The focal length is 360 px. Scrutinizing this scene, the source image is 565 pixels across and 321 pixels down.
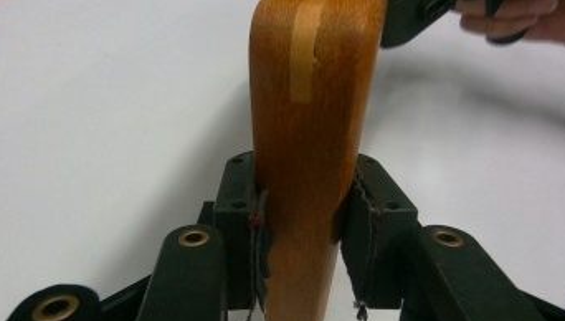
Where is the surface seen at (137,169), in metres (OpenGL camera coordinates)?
(-0.079, -0.005, -0.191)

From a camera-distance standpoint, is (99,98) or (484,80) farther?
(484,80)

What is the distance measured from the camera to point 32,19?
282 millimetres

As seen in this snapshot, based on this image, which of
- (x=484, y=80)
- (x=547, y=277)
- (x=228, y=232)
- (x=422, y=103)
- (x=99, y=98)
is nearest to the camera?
(x=228, y=232)

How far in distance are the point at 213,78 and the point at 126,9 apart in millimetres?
128

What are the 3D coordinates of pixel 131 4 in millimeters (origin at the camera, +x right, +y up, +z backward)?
(-138, 142, -323)

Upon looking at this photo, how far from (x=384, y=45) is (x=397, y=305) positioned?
132 mm

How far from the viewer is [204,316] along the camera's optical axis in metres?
0.053

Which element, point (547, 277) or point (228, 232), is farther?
point (547, 277)

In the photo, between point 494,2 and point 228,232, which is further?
point 494,2

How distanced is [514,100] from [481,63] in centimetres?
5.4

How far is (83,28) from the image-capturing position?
282 millimetres

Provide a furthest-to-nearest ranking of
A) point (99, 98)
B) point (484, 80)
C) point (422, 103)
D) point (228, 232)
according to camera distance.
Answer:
1. point (484, 80)
2. point (422, 103)
3. point (99, 98)
4. point (228, 232)

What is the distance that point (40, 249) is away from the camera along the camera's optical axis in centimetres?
15.3

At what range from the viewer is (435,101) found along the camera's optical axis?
0.281m

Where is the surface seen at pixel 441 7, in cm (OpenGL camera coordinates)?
(7.4, 7.1, -17.2)

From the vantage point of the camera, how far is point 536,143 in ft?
0.859

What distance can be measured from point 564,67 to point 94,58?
16.41 inches

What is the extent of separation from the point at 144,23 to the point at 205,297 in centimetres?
29.9

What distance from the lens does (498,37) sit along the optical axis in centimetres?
26.2

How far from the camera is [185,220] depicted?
0.572ft

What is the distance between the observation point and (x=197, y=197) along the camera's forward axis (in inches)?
7.27

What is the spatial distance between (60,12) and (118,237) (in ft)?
0.771
